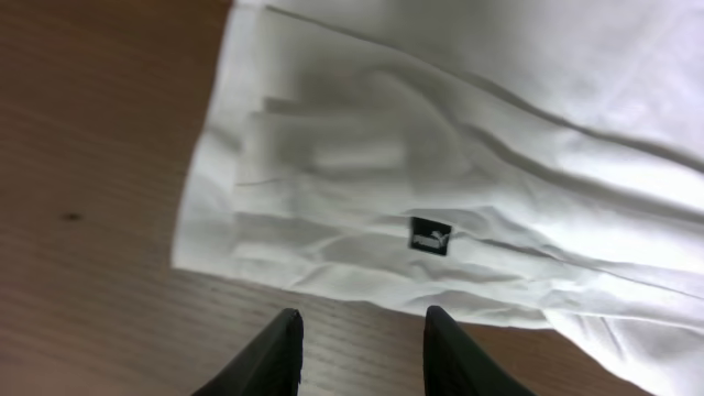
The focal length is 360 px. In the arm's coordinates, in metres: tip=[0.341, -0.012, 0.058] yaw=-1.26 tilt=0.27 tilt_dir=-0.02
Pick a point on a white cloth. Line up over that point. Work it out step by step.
White cloth: pixel (495, 117)
Where the gripper would land: (339, 244)
Offset right in the picture ≈ 0.067 m
Offset up in the picture ≈ 0.056 m
Picture right, in the arm's axes = (cos(yaw), sin(yaw)) = (cos(-1.26), sin(-1.26)) = (0.306, -0.952)
Picture up, in the arm's axes = (-sin(yaw), cos(yaw)) = (0.952, 0.306)
Move = offset right × picture right + offset up × picture up = 0.067 × (0.306, -0.952) + 0.056 × (0.952, 0.306) = (0.074, -0.047) m
Goal = tip + move = (0.341, -0.012) + (0.074, -0.047) = (0.415, -0.059) m
Length of the move = √(0.074² + (-0.047)²) = 0.088 m
Lined up to begin with (within 0.02 m)? 0.088 ≥ 0.02, so no
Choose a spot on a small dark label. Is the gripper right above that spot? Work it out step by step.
Small dark label: pixel (431, 232)
Where the gripper would land: (339, 244)
Offset right in the picture ≈ 0.041 m
Offset up in the picture ≈ 0.006 m
Picture right, in the arm's axes = (cos(yaw), sin(yaw)) = (cos(-1.26), sin(-1.26)) = (0.306, -0.952)
Picture up, in the arm's axes = (-sin(yaw), cos(yaw)) = (0.952, 0.306)
Move = offset right × picture right + offset up × picture up = 0.041 × (0.306, -0.952) + 0.006 × (0.952, 0.306) = (0.018, -0.037) m
Goal = tip + move = (0.341, -0.012) + (0.018, -0.037) = (0.359, -0.049) m
Length of the move = √(0.018² + (-0.037)²) = 0.041 m
Lined up (within 0.02 m)? 0.041 ≥ 0.02, so no
